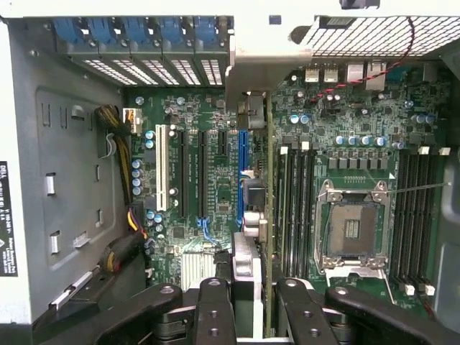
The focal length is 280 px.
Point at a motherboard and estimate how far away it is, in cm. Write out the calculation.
Pixel: (358, 152)
Edge pixels: (132, 190), (439, 190)
Size in the image = 439 - 132 = 307 px
True size ≈ 31.7 cm
Distance from the camera = focal length * true size / size in the image = 280 * 31.7 / 307 = 28.9 cm
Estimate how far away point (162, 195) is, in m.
0.283
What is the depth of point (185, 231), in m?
0.299
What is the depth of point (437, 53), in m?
0.231
